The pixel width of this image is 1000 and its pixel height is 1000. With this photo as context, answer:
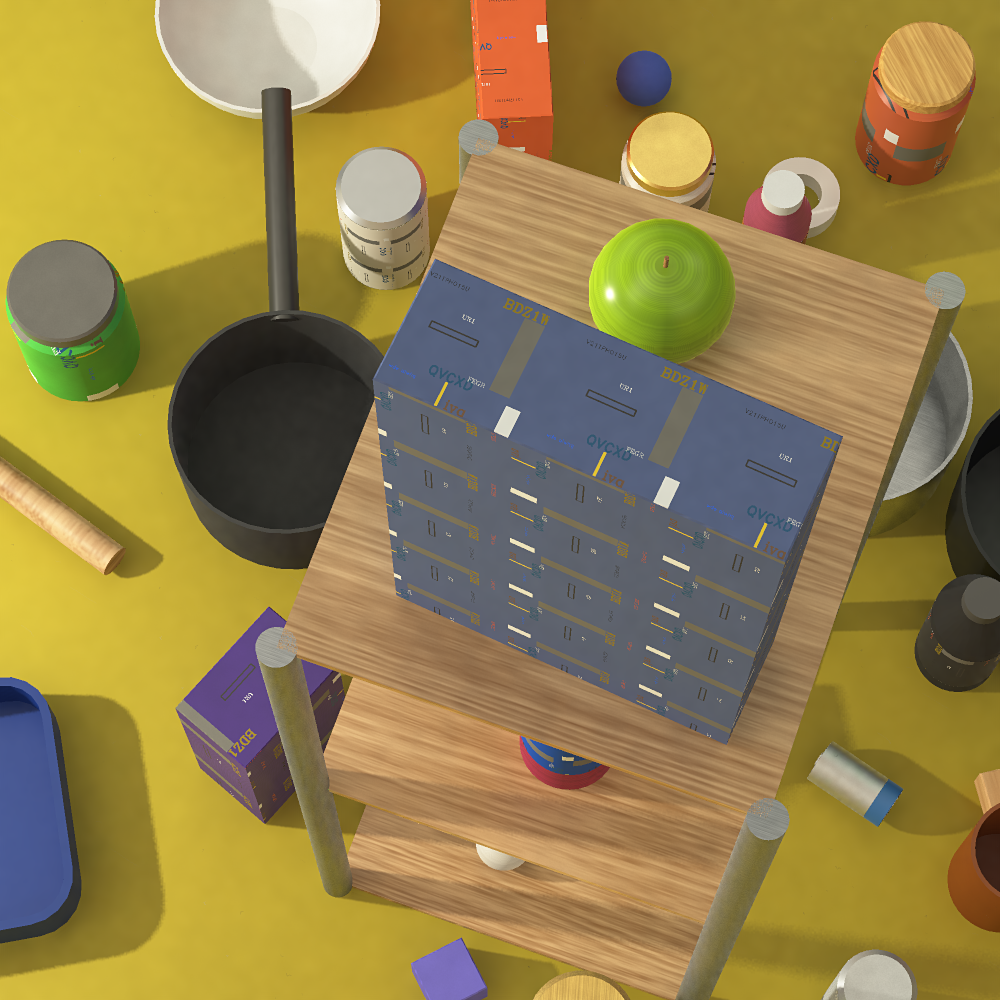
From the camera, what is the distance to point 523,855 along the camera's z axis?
177.5 centimetres

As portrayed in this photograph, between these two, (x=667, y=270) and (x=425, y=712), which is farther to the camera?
(x=425, y=712)

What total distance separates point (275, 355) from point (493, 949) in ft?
1.545

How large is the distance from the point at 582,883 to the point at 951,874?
10.26 inches

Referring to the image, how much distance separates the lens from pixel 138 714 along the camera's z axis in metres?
2.128

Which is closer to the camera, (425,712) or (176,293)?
(425,712)

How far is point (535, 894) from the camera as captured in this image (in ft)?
6.826

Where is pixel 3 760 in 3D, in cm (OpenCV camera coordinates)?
(-35.7, 18.8, 211.4)

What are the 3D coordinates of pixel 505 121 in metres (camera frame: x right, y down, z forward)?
(0.004, -0.267, 2.074)

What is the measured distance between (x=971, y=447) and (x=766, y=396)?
0.590 meters

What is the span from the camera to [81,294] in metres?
2.101

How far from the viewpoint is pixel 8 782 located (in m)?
2.109

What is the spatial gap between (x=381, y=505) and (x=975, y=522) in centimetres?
77.3

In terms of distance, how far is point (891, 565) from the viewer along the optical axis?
7.102ft

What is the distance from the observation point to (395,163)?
2132mm

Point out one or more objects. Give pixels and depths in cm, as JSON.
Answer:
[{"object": "box", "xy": [247, 722], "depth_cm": 194.4}, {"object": "can", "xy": [383, 217], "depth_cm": 211.9}]

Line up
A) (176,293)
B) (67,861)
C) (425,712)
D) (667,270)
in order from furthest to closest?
(176,293)
(67,861)
(425,712)
(667,270)

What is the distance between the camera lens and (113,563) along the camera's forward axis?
215.0 cm
